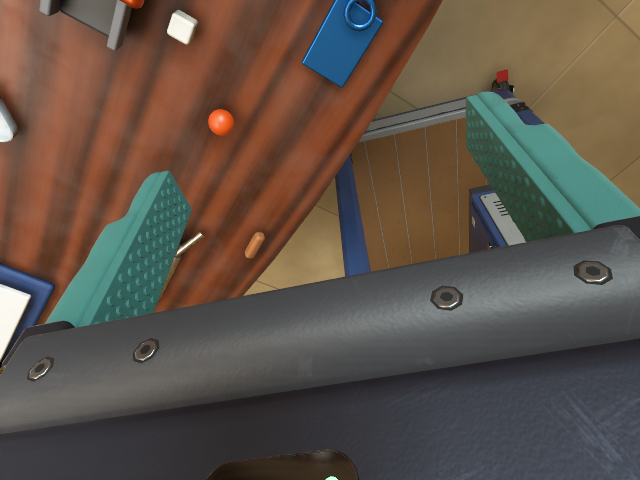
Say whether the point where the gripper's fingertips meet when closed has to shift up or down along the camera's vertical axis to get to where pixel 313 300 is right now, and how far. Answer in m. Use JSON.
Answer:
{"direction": "down", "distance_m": 0.041}

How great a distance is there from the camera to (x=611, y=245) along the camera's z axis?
0.194ft

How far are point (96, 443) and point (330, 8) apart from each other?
0.38 meters

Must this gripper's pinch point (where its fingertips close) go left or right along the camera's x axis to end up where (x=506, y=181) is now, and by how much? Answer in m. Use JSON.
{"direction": "right", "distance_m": 0.054}

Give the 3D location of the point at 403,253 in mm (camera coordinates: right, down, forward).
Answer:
(302, 49, 1421)

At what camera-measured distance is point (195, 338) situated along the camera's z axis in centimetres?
6.6

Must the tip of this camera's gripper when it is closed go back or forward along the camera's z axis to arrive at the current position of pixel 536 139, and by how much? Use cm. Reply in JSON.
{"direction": "back", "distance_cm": 4.5}

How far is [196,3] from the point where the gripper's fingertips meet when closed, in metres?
0.28

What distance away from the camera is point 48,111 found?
0.41 meters

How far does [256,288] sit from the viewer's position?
1.76 meters

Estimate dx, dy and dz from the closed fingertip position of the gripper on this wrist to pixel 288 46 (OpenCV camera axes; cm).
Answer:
(-2.8, -15.1, 22.1)

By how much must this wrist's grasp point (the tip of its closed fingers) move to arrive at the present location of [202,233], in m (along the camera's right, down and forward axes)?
(-0.149, 0.023, 0.353)

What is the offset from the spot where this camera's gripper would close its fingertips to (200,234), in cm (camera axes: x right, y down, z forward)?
(-15.1, 2.4, 35.1)

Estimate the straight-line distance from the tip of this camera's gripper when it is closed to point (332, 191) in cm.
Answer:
129.1

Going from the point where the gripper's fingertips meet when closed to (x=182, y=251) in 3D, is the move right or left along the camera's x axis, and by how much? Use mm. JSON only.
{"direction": "left", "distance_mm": 180}

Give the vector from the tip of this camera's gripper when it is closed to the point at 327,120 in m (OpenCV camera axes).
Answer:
(0.010, -0.096, 0.269)

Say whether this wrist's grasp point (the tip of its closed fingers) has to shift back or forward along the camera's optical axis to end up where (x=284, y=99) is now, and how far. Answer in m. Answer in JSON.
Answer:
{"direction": "forward", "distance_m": 0.253}

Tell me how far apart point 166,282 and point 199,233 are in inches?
4.19

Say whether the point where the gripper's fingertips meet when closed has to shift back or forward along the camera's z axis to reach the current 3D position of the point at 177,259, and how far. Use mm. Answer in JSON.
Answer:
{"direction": "forward", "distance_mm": 375}
